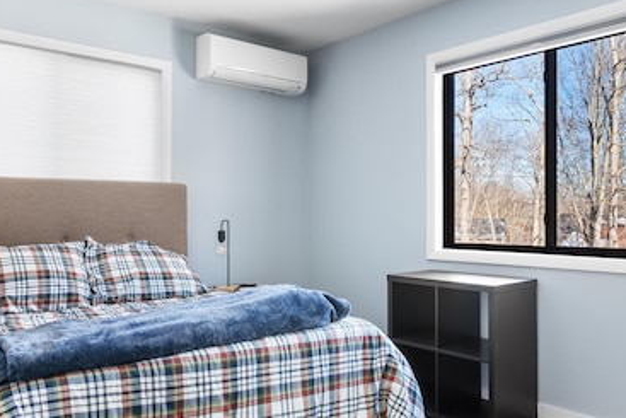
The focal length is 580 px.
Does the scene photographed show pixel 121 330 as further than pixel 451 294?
No

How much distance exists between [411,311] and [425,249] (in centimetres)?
46

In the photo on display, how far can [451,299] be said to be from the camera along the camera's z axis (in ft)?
9.85

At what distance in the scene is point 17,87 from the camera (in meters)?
3.46

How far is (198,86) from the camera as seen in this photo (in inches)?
157

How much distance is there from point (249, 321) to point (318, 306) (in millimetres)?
292

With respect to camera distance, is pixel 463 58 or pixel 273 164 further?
pixel 273 164

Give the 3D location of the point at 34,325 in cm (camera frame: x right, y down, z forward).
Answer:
(-109, 47, 245)

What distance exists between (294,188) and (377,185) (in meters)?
0.81

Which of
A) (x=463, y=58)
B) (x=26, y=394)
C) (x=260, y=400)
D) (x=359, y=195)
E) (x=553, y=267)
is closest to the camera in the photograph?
(x=26, y=394)

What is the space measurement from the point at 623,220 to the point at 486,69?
1218 millimetres

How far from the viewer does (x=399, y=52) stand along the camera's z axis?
370 centimetres

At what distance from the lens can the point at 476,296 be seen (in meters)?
3.09

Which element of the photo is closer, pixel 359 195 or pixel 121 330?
pixel 121 330

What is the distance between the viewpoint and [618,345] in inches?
98.4

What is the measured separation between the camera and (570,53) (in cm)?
288

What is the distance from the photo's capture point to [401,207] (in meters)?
3.66

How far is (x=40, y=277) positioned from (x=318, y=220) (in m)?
2.00

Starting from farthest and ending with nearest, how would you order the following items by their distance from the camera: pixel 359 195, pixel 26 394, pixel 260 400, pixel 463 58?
pixel 359 195, pixel 463 58, pixel 260 400, pixel 26 394

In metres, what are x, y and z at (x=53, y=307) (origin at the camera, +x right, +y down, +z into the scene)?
(-1.19, 0.47, 2.85)

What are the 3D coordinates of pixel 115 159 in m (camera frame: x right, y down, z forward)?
(-1.18, -0.29, 3.72)

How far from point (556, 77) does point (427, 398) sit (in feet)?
6.03

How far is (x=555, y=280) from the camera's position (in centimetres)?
278
